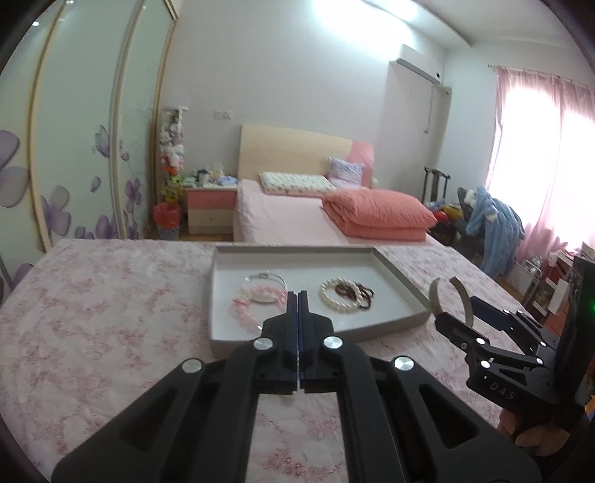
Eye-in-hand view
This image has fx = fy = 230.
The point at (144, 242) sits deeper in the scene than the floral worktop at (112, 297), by 0.15 metres.
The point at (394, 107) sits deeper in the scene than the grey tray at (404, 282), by 1.87 metres.
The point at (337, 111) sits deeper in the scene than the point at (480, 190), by 0.54 metres.
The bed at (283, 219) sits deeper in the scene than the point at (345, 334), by 1.19 metres.
